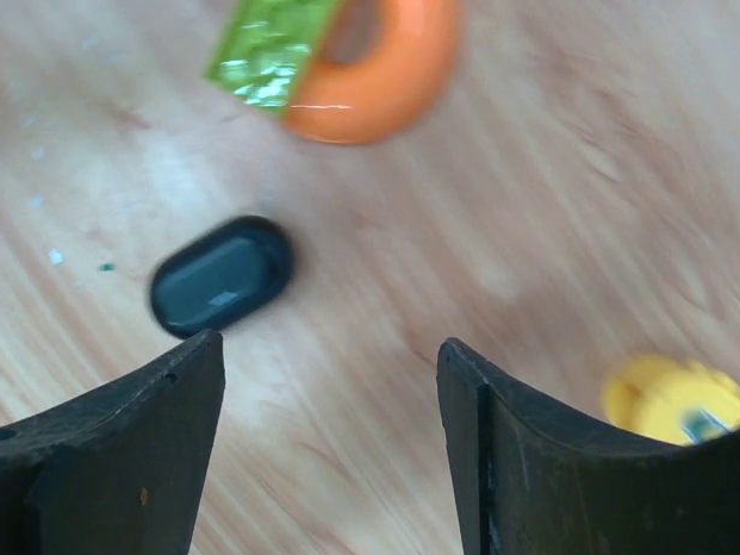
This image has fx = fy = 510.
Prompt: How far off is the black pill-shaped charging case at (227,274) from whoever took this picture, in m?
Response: About 0.208 m.

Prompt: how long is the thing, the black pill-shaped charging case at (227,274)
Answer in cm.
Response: About 6.4 cm.

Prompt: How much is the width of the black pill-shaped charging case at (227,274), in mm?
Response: About 37 mm.

